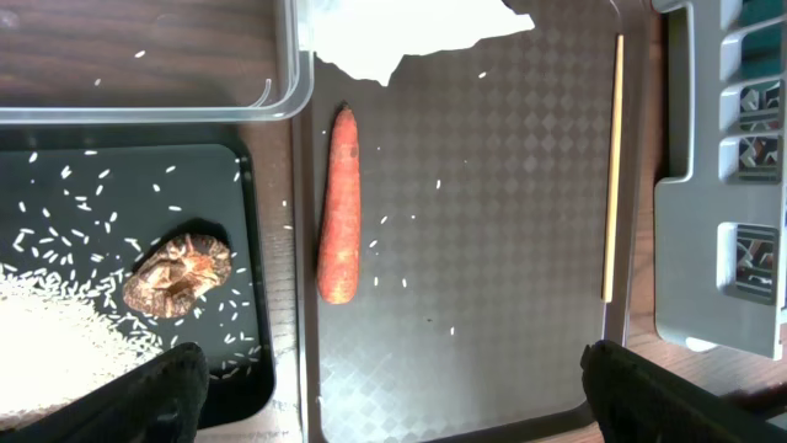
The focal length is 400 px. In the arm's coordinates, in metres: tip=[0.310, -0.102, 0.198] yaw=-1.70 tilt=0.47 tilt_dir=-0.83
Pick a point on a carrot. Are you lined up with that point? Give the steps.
Carrot: at (340, 241)
Where the gripper would land: (308, 242)
Offset right in the image ≈ 0.020 m
Offset up in the image ≈ 0.003 m
Image right, in the arm's axes = (cos(yaw), sin(yaw)) = (cos(-1.70), sin(-1.70)) = (-0.129, -0.992)
Image up, in the arm's axes = (-sin(yaw), cos(yaw)) = (0.992, -0.129)
Move = offset right * image right + offset up * image up = 0.020 * (-0.129, -0.992) + 0.003 * (0.992, -0.129) = (0.000, -0.020) m
Goal = tip + move = (0.310, -0.102) + (0.000, -0.020) = (0.310, -0.122) m
Distance to move = sqrt(0.000^2 + (-0.020)^2) = 0.02000 m
Lined up (within 0.02 m)? 0.02000 >= 0.02, so no
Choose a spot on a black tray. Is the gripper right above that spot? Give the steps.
Black tray: at (440, 358)
Where the gripper would land: (308, 242)
Offset right in the image ≈ 0.107 m
Offset up in the image ≈ -0.104 m
Image right, in the arm's axes = (cos(yaw), sin(yaw)) = (cos(-1.70), sin(-1.70)) = (-0.129, -0.992)
Image up, in the arm's axes = (-sin(yaw), cos(yaw)) = (0.992, -0.129)
Move = offset right * image right + offset up * image up = 0.107 * (-0.129, -0.992) + (-0.104) * (0.992, -0.129) = (-0.117, -0.093) m
Goal = tip + move = (0.310, -0.102) + (-0.117, -0.093) = (0.193, -0.195) m
Distance to move = sqrt((-0.117)^2 + (-0.093)^2) = 0.149 m
Lined up (within 0.02 m)? 0.149 >= 0.02, so no
